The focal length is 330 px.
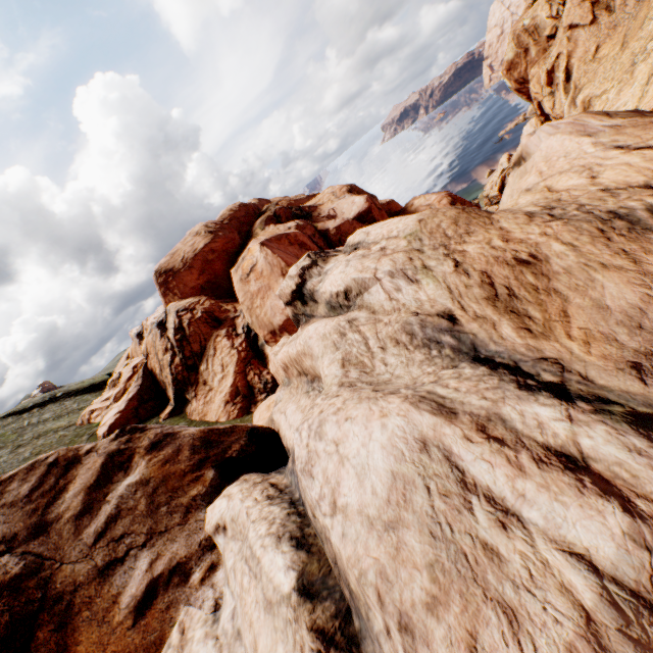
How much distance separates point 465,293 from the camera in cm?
307

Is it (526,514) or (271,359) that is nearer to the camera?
(526,514)

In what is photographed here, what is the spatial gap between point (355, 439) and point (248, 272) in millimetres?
31510

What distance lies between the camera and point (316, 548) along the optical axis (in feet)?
8.29

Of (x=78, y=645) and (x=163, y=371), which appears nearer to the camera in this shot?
(x=78, y=645)

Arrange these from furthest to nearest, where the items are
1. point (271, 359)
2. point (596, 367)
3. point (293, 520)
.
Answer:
point (271, 359) → point (293, 520) → point (596, 367)

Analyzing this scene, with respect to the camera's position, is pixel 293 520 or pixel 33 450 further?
pixel 33 450

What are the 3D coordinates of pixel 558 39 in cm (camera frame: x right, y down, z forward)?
(1912, -2366, 2689)

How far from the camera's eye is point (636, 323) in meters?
2.27

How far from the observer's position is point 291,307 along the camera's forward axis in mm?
6109

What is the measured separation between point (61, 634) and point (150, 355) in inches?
1651

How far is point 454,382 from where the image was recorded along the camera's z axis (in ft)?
8.40

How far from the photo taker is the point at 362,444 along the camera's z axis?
2342 mm

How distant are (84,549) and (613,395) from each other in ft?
17.5

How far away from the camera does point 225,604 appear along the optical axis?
2961 mm

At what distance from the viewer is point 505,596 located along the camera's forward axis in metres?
1.60

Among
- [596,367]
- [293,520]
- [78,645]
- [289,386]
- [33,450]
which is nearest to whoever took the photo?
[596,367]

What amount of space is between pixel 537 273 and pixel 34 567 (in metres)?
5.99

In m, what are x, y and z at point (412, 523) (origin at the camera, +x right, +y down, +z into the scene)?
(0.50, 1.15, 1.91)

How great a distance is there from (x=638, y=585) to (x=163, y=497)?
4324mm

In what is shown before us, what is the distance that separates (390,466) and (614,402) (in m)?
1.45

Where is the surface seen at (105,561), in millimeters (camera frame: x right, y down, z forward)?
(-2447, 2606, 3617)

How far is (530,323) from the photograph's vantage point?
8.64ft
